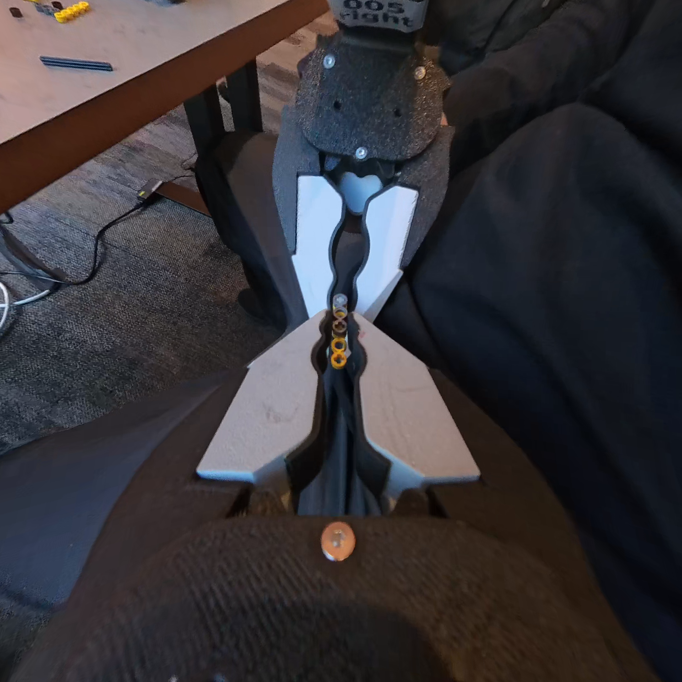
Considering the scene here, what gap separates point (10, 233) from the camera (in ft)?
2.801

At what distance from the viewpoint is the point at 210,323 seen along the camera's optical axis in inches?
34.76

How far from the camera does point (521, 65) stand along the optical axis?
232 millimetres

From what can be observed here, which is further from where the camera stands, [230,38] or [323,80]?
[230,38]

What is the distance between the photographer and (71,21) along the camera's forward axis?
255 mm

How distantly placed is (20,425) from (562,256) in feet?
3.484

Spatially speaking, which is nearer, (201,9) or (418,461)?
(418,461)

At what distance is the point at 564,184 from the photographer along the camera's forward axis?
13.0 cm

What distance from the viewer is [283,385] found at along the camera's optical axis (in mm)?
88

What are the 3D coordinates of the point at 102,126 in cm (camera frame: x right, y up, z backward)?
(-18.5, 16.7, -22.3)

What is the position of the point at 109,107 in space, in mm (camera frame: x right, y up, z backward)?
(-179, 181, -222)

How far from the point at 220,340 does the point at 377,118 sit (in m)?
0.823

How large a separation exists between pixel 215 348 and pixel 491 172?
837 millimetres

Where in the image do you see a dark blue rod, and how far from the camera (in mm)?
(75, 65), 223 mm

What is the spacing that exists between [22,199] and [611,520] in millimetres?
381

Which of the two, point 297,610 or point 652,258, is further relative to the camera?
point 652,258

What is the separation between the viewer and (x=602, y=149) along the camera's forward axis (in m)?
0.127

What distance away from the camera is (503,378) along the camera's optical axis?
0.450 feet
